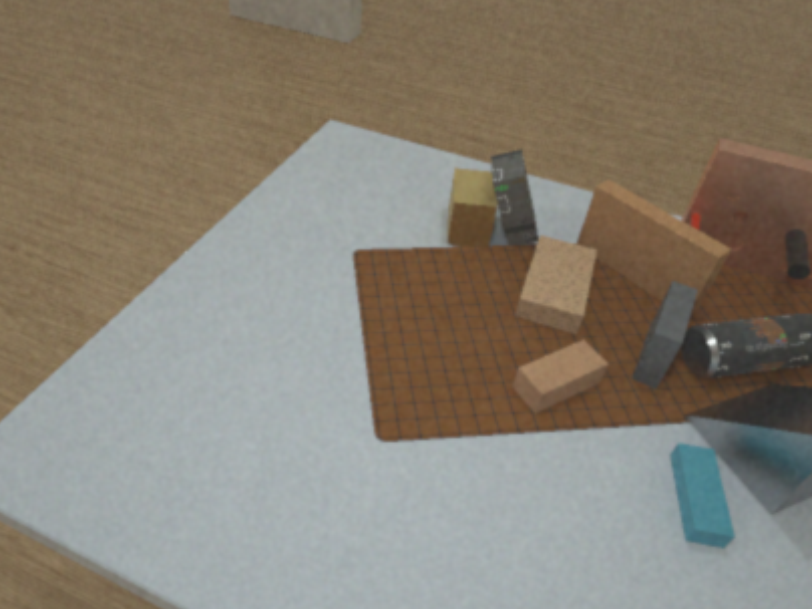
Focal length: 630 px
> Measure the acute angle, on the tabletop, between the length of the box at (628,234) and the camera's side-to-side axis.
50 degrees
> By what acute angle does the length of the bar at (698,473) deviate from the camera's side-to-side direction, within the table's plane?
81 degrees
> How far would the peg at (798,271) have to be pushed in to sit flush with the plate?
68 millimetres
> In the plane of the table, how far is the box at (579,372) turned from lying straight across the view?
30 degrees
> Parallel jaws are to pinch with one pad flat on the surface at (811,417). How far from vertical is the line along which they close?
46 degrees
